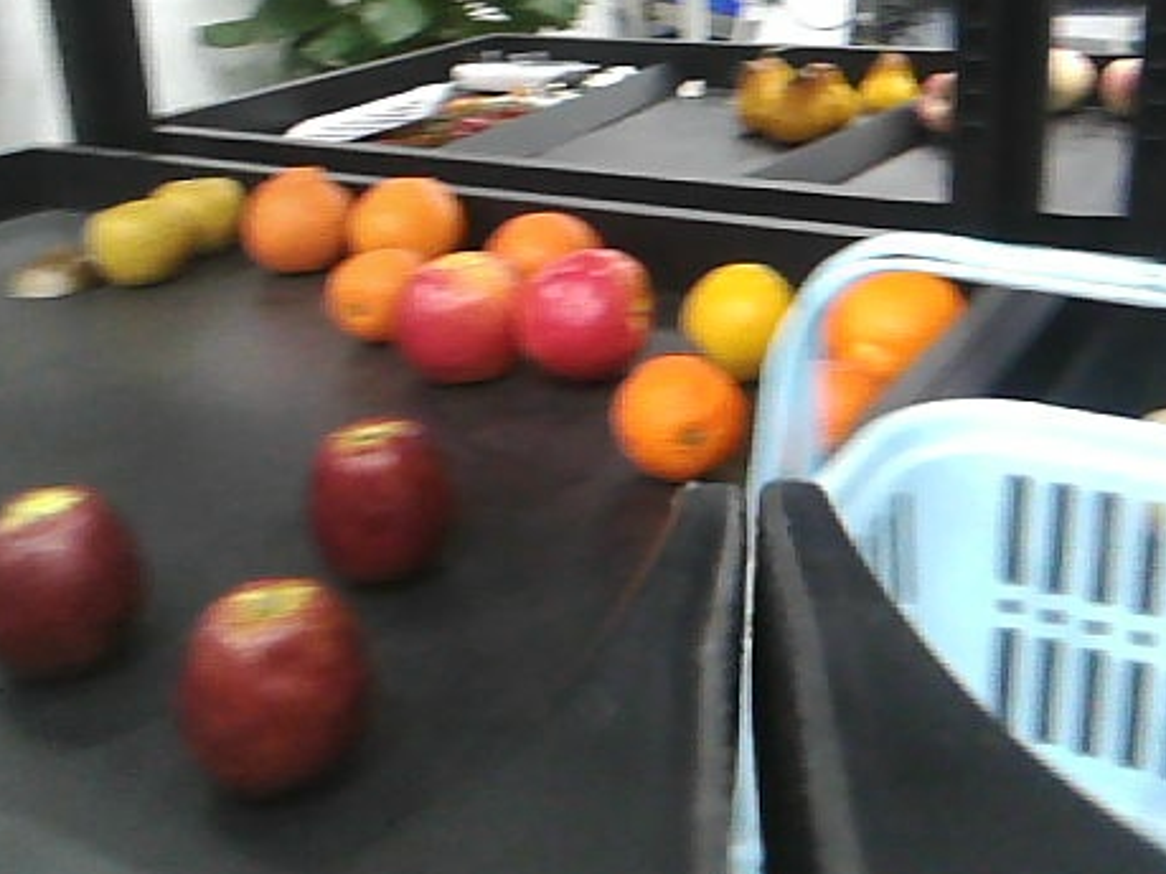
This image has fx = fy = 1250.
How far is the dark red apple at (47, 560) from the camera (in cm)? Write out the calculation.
Actual size ≈ 8.6 cm
Edges: (25, 492), (84, 670)
Size in pixels = √((84 - 25)² + (670 - 492)²) = 188 px
Distance from the camera = focal length · actual size / size in pixels = 1250 · 8.6 / 188 = 57.2 cm
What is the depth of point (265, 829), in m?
0.489
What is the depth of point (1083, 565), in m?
0.465
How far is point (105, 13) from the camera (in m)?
1.400
